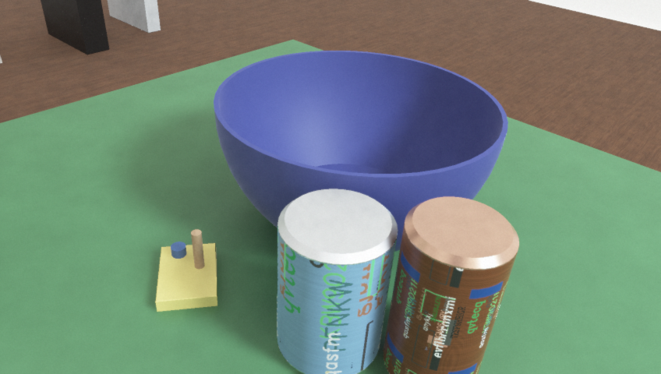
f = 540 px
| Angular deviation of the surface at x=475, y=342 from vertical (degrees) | 0° |
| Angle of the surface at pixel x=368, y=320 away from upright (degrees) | 0° |
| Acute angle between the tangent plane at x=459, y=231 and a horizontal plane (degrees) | 0° |
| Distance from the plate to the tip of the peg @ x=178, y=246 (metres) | 0.008 m |
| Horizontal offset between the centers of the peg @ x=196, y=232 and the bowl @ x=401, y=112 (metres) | 0.164 m |
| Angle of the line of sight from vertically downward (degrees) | 57° |
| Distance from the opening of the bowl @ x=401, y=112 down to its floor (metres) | 0.110 m |
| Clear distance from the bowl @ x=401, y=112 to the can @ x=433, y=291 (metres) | 0.032 m |
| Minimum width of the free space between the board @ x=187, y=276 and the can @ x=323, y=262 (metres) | 0.053 m |
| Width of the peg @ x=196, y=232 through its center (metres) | 0.008 m |
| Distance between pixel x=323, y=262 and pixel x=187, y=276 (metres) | 0.163 m |
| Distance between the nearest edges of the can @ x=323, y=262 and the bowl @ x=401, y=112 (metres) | 0.007 m |
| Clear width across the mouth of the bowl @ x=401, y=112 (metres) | 0.242 m |
